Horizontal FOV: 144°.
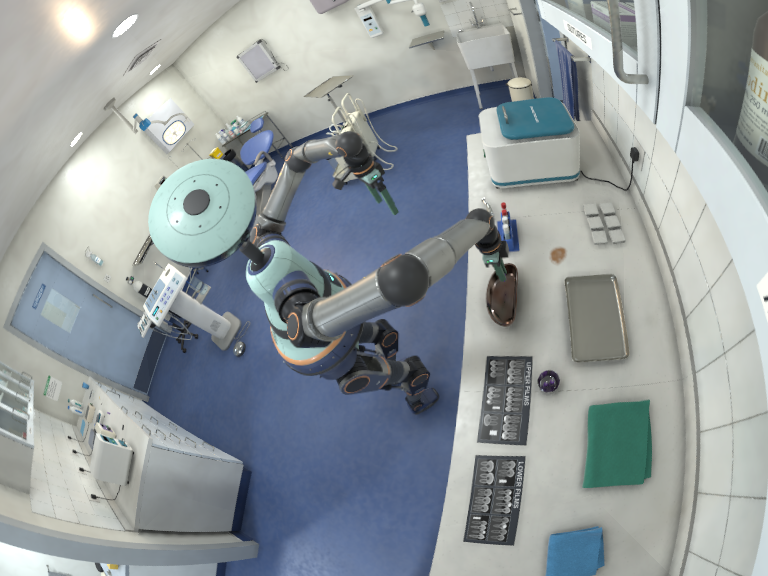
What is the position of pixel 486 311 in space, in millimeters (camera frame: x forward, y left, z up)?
(873, -304, -70)

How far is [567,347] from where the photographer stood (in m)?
0.712

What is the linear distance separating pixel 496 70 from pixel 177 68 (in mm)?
4735

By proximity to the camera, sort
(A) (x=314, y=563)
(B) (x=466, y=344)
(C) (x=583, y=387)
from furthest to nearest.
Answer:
(A) (x=314, y=563) > (B) (x=466, y=344) > (C) (x=583, y=387)

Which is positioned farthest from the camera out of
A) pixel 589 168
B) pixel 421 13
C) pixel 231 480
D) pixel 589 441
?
pixel 421 13

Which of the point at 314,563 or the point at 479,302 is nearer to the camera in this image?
the point at 479,302

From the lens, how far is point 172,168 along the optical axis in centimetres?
343.1

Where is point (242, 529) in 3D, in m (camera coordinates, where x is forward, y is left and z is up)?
(1.642, 1.078, -1.839)

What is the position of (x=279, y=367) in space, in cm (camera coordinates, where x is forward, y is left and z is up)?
(229.3, 83.5, -63.5)

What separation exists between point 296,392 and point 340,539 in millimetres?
1097

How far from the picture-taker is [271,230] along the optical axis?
96.9 cm

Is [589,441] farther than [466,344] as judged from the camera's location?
No

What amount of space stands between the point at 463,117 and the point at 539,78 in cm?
105.6

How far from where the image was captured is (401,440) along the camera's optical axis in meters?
1.628

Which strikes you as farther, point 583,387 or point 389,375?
point 389,375

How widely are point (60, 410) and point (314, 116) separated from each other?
5.195 meters

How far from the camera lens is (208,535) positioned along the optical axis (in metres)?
1.385

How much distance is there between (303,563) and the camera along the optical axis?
137.4cm

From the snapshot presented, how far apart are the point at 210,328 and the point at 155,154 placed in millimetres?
2770

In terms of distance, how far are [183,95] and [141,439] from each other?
4.776 m

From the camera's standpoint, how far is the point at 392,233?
251.3 cm

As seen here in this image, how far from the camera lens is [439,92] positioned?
3404 mm

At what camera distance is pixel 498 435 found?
678 millimetres
